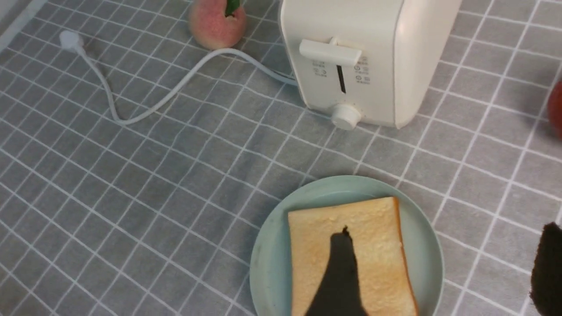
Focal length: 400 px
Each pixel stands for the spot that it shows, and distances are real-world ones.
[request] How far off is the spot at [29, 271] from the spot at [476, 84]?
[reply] ~23.2 in
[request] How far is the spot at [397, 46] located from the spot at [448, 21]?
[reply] ~5.5 in
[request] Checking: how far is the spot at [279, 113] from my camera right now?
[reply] ~19.9 in
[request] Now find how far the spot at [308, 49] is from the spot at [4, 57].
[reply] ~27.5 in
